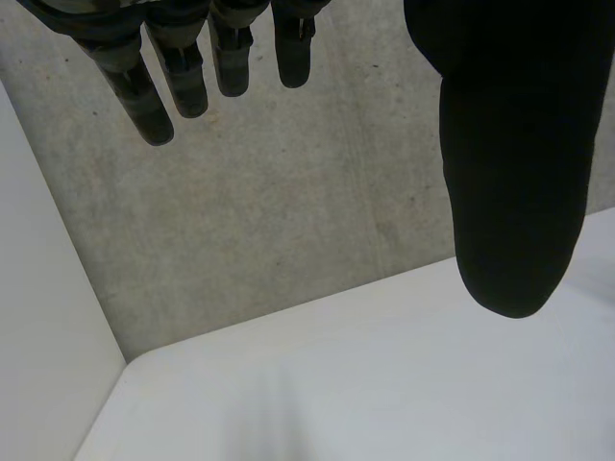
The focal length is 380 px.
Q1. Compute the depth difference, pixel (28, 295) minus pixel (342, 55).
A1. -6.2in

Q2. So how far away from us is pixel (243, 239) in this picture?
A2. 29.8in

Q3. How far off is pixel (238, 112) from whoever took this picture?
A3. 27.5in

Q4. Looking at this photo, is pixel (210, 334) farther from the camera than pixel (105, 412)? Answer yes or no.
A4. Yes

